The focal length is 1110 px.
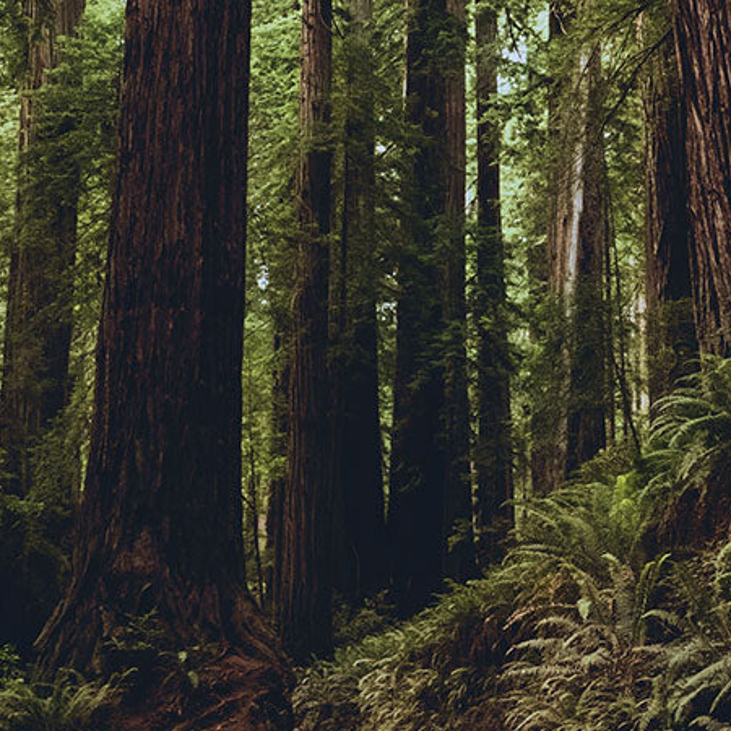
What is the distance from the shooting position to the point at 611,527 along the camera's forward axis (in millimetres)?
7623

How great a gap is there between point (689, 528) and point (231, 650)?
3354 mm

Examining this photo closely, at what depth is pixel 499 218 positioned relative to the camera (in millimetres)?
20791

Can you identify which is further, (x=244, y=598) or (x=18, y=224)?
(x=18, y=224)

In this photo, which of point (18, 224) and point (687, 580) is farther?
point (18, 224)

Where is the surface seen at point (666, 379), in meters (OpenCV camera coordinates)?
(3.09, 0.15, 11.67)

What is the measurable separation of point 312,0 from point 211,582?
11607 mm

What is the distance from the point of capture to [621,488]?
8040 mm

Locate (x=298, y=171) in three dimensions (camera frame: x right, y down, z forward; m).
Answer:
(-1.05, -2.98, 17.20)

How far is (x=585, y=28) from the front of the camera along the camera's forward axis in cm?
1190

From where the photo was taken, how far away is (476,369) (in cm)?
1905

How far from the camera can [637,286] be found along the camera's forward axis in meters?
23.2

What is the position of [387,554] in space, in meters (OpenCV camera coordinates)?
(0.36, 3.14, 18.24)

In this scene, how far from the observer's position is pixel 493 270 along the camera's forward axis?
19629mm

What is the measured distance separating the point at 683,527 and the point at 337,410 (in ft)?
34.5

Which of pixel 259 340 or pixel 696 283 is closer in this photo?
pixel 696 283

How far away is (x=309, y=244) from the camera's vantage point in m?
16.6

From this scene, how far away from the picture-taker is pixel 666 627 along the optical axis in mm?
6036

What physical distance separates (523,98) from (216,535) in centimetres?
996

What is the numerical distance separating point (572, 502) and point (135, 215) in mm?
4386

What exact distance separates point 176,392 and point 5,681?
2499 mm

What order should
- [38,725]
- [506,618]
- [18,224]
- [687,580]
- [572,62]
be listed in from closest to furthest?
[687,580]
[38,725]
[506,618]
[572,62]
[18,224]

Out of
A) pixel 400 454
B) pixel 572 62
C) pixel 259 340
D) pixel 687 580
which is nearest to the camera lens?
pixel 687 580
